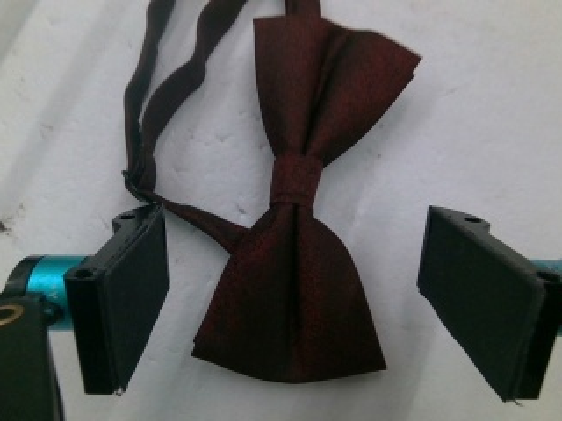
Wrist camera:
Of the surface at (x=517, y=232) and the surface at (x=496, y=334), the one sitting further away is the surface at (x=517, y=232).
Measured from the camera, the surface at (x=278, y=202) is 11.6 cm away.
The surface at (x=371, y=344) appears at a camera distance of 11.8 cm.
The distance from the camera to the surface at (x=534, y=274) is 6.9 cm.
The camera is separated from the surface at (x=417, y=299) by 12.9 cm.
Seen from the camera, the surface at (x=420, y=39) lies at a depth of 15.2 cm.
